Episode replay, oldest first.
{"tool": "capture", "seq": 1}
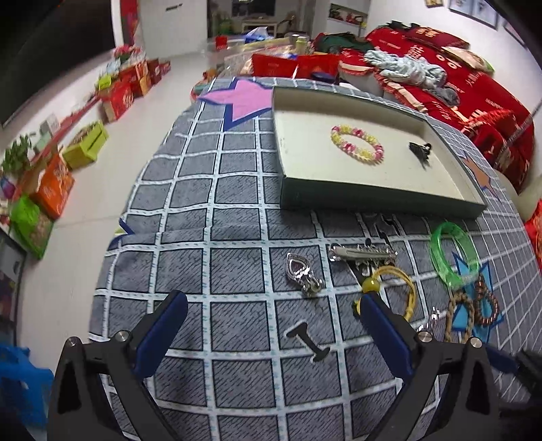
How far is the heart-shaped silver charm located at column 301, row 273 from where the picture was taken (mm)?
146

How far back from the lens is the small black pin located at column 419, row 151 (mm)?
238

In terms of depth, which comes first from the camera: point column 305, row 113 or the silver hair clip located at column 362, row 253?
silver hair clip located at column 362, row 253

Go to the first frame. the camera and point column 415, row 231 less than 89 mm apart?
no

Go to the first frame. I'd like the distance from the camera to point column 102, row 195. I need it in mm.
886

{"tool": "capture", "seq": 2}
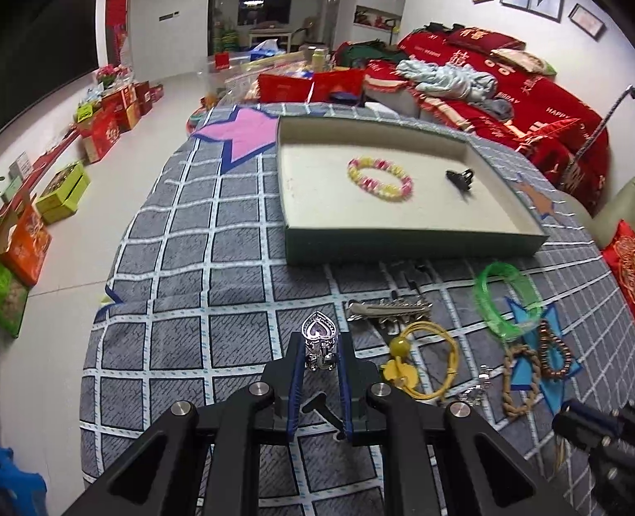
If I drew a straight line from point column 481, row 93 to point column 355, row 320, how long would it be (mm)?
1841

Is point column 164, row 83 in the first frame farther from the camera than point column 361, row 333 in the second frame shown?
yes

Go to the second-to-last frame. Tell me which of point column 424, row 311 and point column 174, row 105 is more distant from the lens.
point column 174, row 105

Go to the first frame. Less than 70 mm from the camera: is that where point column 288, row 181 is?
no

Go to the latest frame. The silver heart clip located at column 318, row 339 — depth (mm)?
128

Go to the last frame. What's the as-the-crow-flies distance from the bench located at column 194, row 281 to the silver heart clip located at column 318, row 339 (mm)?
100

